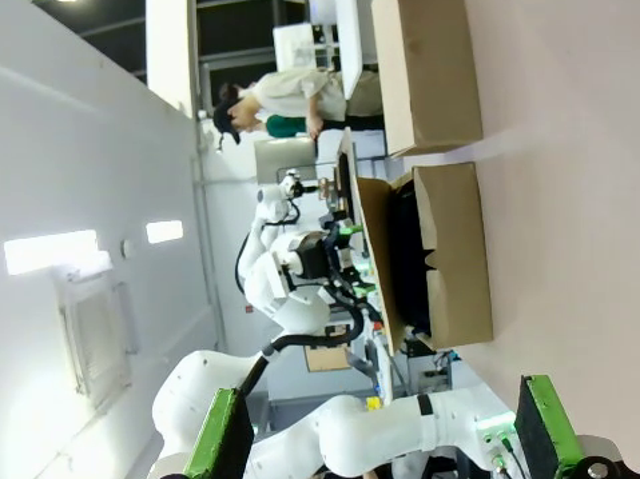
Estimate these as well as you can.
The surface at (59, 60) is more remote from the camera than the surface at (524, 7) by 220.3 cm.
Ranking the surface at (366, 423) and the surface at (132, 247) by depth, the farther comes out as the surface at (132, 247).
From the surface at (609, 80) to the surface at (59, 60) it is 311.7 cm.
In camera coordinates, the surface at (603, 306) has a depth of 33.9 cm.
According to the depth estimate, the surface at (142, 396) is 351.3 cm from the camera.
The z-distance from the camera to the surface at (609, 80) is 29.4 cm.
